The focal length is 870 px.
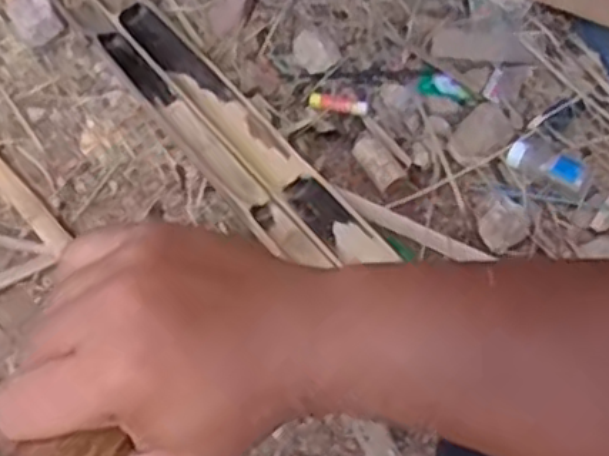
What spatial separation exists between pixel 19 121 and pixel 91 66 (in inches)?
4.63

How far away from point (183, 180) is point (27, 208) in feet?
0.605

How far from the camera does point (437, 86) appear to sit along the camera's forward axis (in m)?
1.049

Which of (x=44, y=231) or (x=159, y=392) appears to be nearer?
(x=159, y=392)

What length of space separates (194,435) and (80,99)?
3.020ft

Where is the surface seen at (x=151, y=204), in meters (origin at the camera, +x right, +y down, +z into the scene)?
(-0.184, -0.030, 1.090)

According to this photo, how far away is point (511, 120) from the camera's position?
1025 mm

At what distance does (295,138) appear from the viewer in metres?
1.082

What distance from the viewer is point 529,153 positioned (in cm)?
98.0

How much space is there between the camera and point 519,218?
94.2cm

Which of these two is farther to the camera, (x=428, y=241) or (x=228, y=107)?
(x=228, y=107)

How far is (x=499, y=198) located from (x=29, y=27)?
67.7cm

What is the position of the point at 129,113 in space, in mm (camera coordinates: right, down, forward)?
(-223, -149, 1139)

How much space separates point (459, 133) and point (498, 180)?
82mm

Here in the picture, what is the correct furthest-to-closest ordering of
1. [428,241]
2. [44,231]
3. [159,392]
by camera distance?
1. [44,231]
2. [428,241]
3. [159,392]

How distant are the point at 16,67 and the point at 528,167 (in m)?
0.710

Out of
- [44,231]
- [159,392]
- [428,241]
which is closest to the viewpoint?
[159,392]

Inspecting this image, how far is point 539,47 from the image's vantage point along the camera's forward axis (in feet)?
3.367

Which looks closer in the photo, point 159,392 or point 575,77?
point 159,392

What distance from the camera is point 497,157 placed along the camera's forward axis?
99.5 cm

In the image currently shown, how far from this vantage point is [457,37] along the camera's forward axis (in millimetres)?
1067

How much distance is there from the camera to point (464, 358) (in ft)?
1.102

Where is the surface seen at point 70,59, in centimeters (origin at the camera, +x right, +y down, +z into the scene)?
(-31.4, -23.1, 120.8)
